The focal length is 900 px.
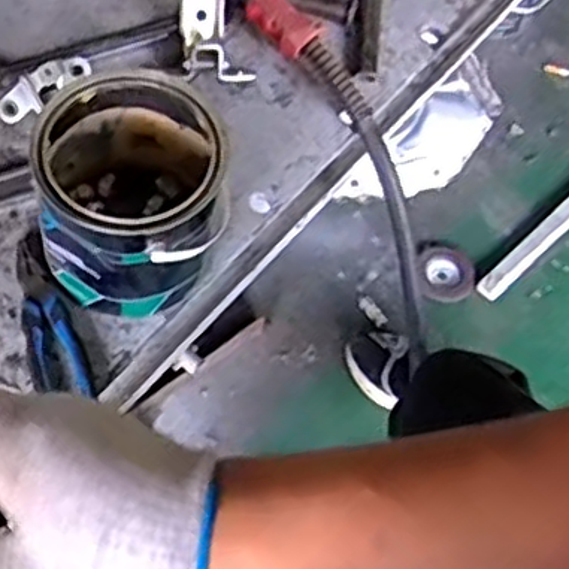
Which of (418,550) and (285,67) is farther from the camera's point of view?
(285,67)

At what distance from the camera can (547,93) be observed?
1.70 meters

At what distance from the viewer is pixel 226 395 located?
4.329 feet

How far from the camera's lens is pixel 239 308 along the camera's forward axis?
1.42 m

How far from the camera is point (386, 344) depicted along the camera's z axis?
1.39m

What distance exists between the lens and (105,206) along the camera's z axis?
2.766 feet

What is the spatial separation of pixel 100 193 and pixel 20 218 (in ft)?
0.27

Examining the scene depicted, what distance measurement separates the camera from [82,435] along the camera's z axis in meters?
0.35

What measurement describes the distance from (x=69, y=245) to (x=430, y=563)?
0.45 meters

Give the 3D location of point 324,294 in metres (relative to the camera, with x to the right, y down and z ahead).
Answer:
(0.059, 0.018, 1.455)

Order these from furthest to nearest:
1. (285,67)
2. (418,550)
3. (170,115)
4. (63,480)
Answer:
1. (285,67)
2. (170,115)
3. (418,550)
4. (63,480)

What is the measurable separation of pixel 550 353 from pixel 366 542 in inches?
46.56

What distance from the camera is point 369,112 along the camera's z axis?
3.089 feet

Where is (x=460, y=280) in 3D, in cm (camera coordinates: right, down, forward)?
(27.4, -0.5, 151.3)

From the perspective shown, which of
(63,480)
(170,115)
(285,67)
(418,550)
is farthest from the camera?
(285,67)

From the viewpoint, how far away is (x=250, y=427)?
1.33m

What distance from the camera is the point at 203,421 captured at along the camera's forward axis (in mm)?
1329

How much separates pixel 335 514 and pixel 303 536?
0.02 metres

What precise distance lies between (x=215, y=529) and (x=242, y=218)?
56.5 centimetres

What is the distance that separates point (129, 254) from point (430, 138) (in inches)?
37.94

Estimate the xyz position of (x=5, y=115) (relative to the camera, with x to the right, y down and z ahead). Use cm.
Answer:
(-28.3, -17.1, 88.9)
